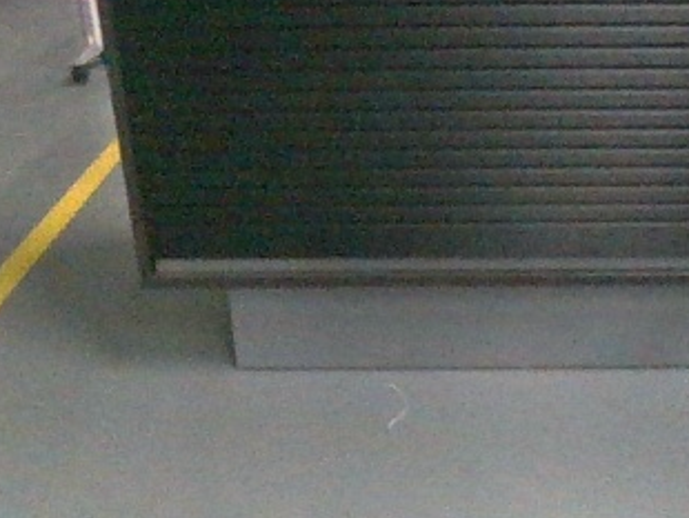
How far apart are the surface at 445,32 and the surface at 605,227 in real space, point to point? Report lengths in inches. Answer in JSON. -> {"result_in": 11.1}
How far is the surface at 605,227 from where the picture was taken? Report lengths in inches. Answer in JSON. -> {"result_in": 40.4}
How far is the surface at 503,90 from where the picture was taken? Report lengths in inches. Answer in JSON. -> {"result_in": 38.9}
